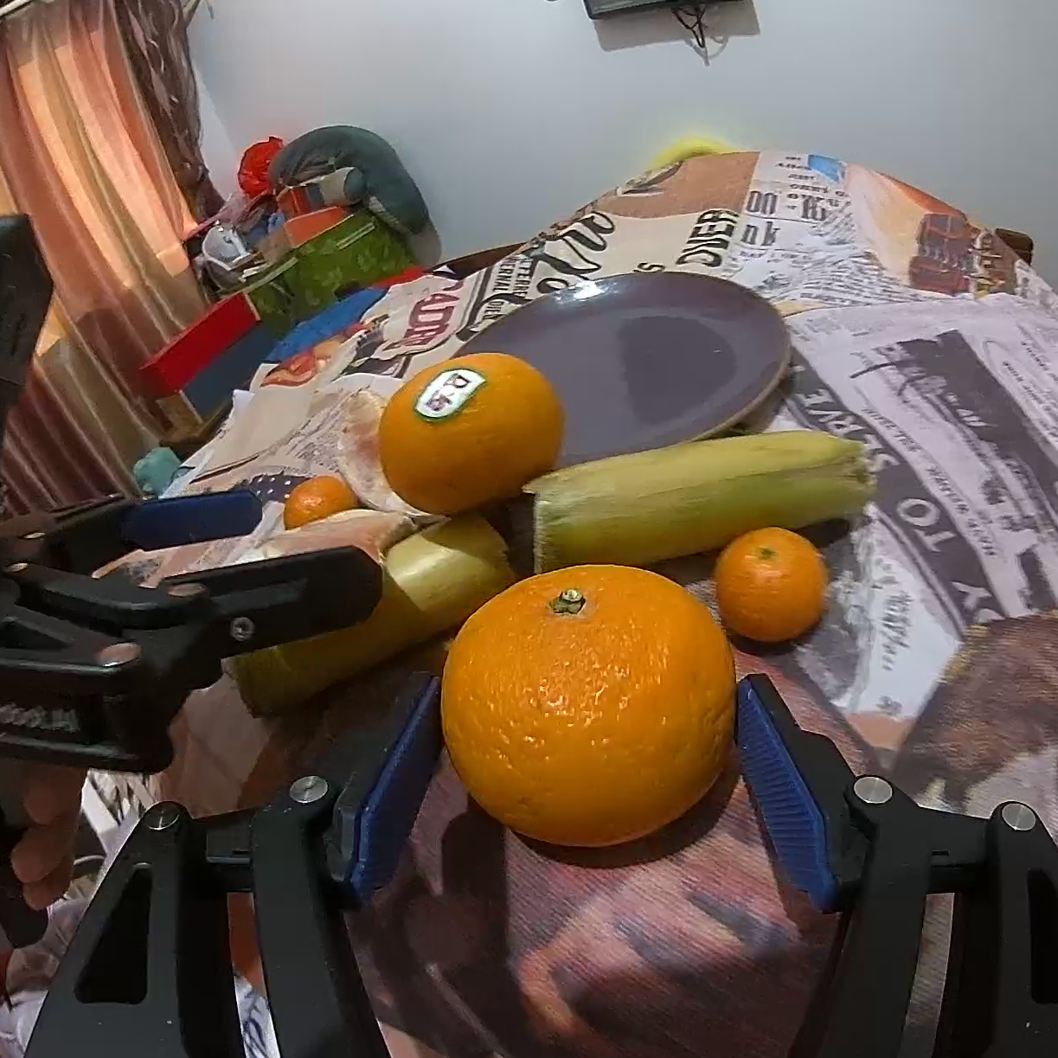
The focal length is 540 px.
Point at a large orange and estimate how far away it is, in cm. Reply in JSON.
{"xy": [589, 688], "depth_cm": 9.3}
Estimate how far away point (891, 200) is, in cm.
42.7
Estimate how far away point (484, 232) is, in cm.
149.5
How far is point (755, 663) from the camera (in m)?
0.146
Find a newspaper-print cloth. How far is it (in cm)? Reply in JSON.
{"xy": [1035, 625], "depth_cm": 13.4}
